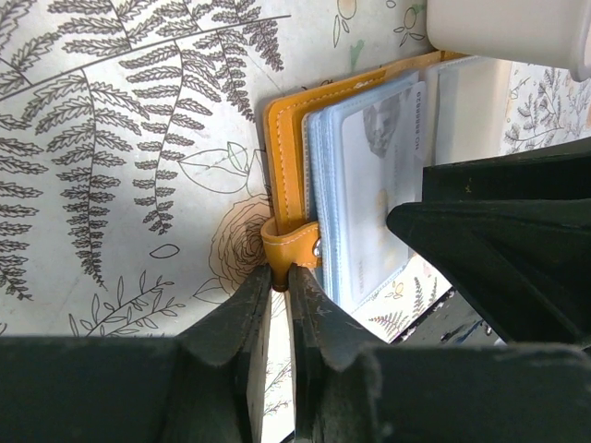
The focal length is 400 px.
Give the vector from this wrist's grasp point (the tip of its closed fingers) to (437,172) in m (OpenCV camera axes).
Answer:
(0.071, -0.043, 0.036)

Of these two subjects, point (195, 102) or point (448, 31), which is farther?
point (448, 31)

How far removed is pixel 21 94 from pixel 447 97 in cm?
16.7

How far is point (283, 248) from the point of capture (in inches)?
5.40

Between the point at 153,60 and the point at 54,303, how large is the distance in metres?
0.069

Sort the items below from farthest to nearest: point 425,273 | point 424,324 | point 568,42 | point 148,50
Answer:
1. point 424,324
2. point 425,273
3. point 568,42
4. point 148,50

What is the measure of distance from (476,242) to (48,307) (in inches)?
5.57

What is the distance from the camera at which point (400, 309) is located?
240mm

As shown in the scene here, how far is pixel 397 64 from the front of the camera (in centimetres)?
16.3

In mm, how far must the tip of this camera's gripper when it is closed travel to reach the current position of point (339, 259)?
24

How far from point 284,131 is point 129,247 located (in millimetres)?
60

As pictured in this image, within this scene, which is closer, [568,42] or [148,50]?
[148,50]

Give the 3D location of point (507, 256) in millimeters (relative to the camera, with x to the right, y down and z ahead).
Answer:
(76, 12, 144)

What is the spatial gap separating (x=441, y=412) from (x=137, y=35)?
10.4 centimetres

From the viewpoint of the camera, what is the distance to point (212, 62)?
0.113 metres

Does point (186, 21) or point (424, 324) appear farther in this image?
point (424, 324)

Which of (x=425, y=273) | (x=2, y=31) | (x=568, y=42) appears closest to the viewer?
(x=2, y=31)

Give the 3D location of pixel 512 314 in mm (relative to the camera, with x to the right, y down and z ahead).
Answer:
(83, 35, 152)

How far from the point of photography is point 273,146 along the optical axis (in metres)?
0.131

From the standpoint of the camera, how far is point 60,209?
3.84 inches

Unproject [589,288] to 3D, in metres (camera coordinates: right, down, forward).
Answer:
(0.095, 0.022, 0.129)

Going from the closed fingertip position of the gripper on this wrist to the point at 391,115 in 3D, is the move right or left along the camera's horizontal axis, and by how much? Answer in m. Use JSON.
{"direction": "right", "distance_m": 0.042}

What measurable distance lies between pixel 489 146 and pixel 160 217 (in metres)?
0.190

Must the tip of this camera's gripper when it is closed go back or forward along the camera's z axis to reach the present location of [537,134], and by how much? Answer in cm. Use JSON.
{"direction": "forward", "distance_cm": 15.7}

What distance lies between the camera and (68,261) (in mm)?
102

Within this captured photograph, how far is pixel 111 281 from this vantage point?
112 millimetres

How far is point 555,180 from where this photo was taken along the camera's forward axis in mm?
161
